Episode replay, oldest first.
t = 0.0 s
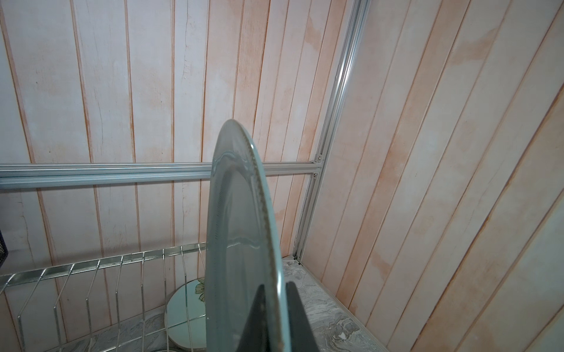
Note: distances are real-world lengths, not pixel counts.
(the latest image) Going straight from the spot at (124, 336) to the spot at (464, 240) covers 82.7 cm.
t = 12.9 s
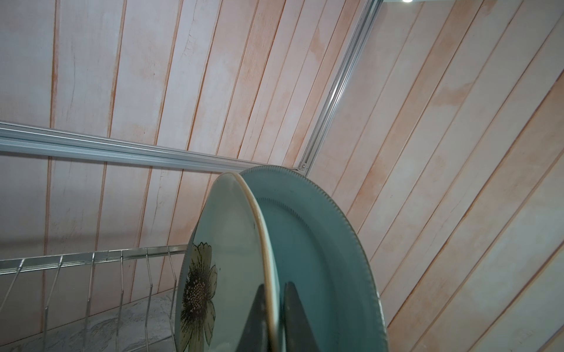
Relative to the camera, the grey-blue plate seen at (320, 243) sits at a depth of 14.1 cm.
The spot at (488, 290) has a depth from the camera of 44.5 cm.
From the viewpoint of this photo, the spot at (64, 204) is 34.9 cm away.
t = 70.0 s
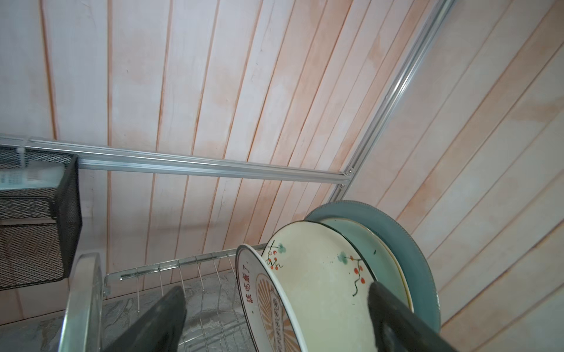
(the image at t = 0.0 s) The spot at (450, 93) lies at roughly 46.6 cm from the camera.
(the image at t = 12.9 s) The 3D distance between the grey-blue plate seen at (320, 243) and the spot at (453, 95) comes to 60.4 cm.
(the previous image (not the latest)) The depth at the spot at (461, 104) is 48.9 cm.
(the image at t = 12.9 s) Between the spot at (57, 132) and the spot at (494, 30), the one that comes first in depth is the spot at (57, 132).
